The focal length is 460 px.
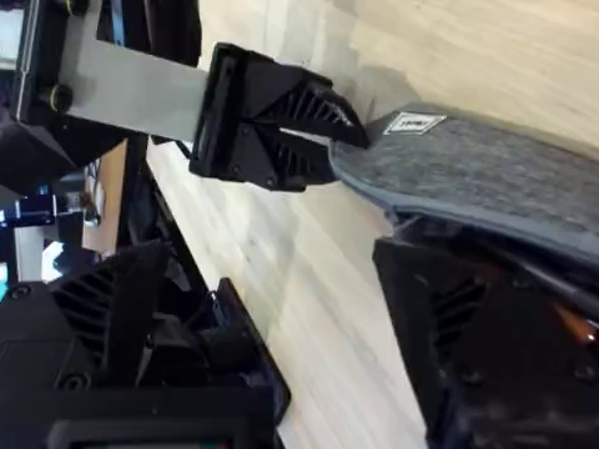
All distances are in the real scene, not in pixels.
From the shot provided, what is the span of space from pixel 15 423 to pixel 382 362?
33.4 cm

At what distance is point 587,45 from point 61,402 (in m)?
0.28

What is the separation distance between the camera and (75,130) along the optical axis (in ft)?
1.15

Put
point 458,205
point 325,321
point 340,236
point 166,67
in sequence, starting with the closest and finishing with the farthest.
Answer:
1. point 458,205
2. point 166,67
3. point 340,236
4. point 325,321

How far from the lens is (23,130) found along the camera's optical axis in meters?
0.33

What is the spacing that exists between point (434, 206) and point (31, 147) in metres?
0.30

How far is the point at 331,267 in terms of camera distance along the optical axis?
0.44 meters

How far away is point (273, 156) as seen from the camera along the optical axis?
325 millimetres

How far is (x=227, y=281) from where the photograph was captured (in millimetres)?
637

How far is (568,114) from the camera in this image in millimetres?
255

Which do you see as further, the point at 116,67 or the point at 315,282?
the point at 315,282

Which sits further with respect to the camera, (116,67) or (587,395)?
(116,67)

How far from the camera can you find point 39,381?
4.14 inches

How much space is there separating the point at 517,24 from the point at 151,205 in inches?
106.72

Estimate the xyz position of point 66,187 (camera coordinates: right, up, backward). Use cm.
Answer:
(-108.2, 17.1, -204.9)

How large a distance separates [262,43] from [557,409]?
1.629 ft

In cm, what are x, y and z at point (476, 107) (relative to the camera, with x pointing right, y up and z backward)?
(11.3, 7.5, -30.1)

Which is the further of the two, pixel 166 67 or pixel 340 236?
pixel 340 236

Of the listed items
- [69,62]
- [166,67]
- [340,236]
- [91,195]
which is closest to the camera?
[69,62]

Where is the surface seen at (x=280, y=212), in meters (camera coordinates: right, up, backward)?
(-0.022, 0.013, -0.515)

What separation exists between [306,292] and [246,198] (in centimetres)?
16.4

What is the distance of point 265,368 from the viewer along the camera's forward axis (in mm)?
548

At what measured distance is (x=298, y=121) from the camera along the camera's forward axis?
1.045 feet
